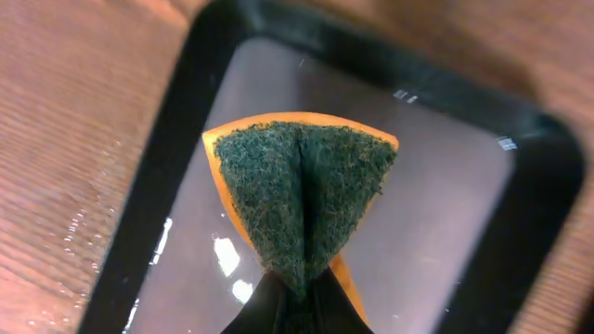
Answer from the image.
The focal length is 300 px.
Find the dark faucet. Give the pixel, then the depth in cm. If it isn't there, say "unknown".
unknown
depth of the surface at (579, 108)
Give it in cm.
17 centimeters
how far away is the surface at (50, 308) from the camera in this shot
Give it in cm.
19 centimeters
